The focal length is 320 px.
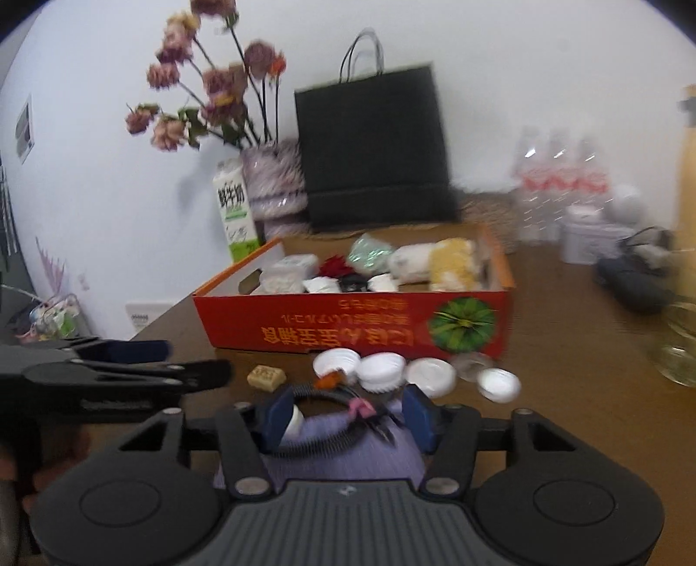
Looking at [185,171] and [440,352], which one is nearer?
[440,352]

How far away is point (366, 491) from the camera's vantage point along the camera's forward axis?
5.5 centimetres

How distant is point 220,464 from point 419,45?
2.275 feet

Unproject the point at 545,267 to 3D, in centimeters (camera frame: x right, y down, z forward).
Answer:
(30.3, -7.2, 43.0)

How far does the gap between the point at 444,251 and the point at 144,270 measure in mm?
1047

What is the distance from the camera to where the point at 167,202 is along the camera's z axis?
0.81 metres

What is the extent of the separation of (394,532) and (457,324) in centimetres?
23.6

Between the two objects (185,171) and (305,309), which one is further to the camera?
(185,171)

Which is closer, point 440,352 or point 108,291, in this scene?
point 440,352

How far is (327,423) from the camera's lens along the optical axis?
0.23 metres

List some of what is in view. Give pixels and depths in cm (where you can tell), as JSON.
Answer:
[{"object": "coiled black cable", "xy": [322, 443]}, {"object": "red cardboard box", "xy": [348, 322], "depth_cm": 29.4}, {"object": "tan block", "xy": [266, 376], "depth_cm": 29.0}]

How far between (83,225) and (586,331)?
1.63m

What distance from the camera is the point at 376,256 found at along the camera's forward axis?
0.44 metres

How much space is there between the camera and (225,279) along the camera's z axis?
1.291 feet

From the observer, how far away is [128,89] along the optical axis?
0.64 meters

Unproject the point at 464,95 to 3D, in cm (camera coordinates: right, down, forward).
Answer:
(21.2, -40.2, 46.8)

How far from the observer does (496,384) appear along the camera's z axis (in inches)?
9.24

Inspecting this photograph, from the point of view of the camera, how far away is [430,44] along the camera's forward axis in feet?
1.41
